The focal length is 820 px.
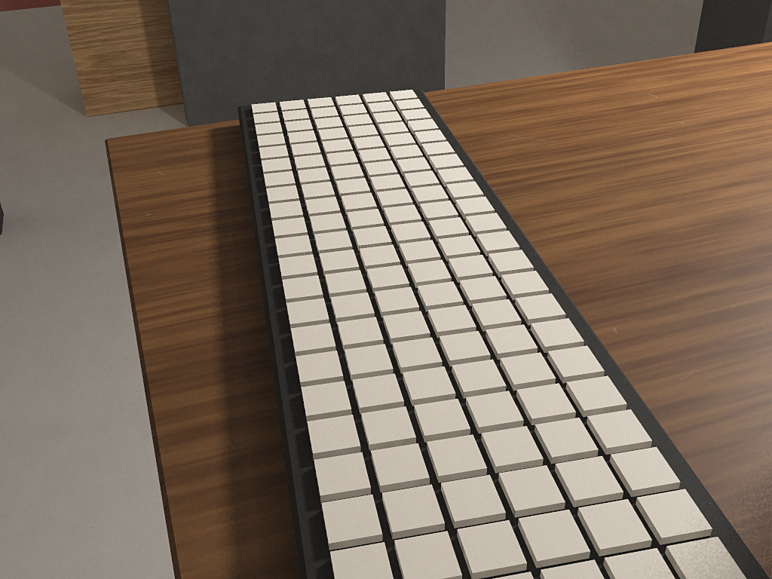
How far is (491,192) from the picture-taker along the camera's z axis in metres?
0.437

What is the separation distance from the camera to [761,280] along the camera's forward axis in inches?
15.11

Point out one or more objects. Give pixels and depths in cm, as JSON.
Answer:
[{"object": "keyboard", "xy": [448, 372], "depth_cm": 31.0}]

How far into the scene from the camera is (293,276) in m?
0.366

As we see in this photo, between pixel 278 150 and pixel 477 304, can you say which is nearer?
pixel 477 304

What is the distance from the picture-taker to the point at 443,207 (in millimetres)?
417

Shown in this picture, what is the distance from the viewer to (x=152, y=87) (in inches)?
109.63

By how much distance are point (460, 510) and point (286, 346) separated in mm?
109

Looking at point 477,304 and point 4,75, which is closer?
point 477,304

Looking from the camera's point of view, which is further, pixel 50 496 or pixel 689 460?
pixel 50 496

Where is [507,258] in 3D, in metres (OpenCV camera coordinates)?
(0.055, -0.014, 0.373)

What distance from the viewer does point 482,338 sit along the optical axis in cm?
32.2

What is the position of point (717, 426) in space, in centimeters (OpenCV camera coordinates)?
(12.2, 5.0, 30.1)

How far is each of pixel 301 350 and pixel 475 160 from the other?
0.231m

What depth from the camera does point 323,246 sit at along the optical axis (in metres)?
0.386

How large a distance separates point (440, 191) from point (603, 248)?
0.089m

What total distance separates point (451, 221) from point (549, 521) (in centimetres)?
19.1

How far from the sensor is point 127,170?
1.661ft
